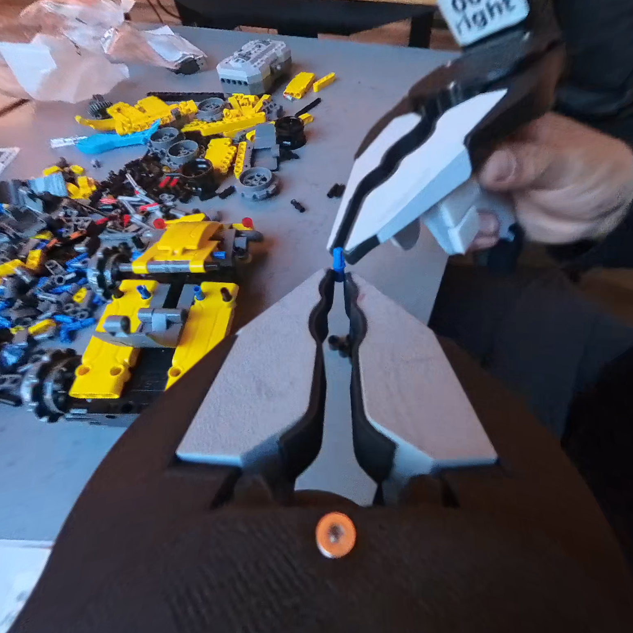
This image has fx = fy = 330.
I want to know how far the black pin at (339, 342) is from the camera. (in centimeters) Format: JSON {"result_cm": 21.1}
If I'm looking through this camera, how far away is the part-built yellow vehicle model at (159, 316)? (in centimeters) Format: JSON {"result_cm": 19.0}
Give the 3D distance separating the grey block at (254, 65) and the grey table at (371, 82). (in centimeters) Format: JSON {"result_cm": 14.7}
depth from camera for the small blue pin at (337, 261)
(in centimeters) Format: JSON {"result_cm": 13.9}
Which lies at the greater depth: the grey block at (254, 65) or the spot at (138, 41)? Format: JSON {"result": "spot at (138, 41)"}
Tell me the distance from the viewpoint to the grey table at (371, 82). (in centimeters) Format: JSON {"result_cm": 41.1}
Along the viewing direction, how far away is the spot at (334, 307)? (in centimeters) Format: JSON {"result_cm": 22.9}
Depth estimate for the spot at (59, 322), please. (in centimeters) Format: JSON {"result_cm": 24.6}
